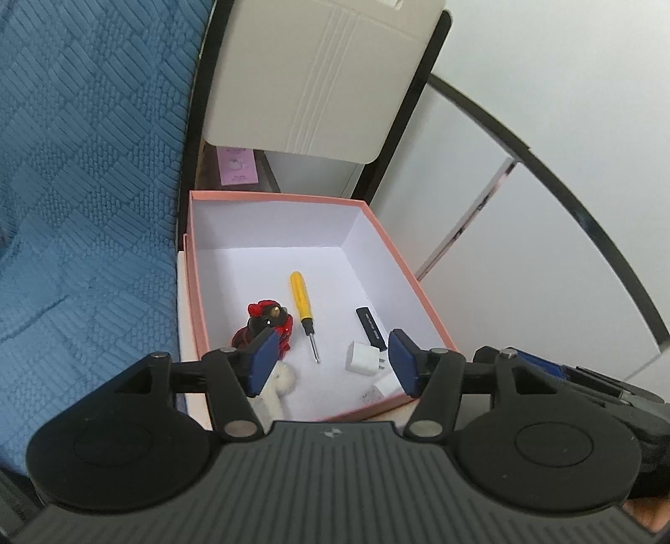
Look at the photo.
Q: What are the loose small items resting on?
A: The white inside of an open box
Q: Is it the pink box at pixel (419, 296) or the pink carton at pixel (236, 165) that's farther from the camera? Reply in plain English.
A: That's the pink carton.
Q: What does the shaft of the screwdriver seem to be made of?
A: Shiny metal
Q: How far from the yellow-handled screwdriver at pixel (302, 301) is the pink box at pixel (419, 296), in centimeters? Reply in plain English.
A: Estimated: 17.9 cm.
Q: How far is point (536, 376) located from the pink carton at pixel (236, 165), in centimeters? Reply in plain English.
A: Somewhere around 121.8 cm.
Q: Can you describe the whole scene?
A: An open box with a pinkish rim and white interior holds a yellow-handled screwdriver, a red and black figure, a small black object and some white items, including a plug. Textured blue fabric covers the left side, and pale panels with dark edging are behind and to the right. Dark gripper parts with blue pads reach in from the bottom.
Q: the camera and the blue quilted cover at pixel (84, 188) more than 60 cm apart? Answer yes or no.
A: No
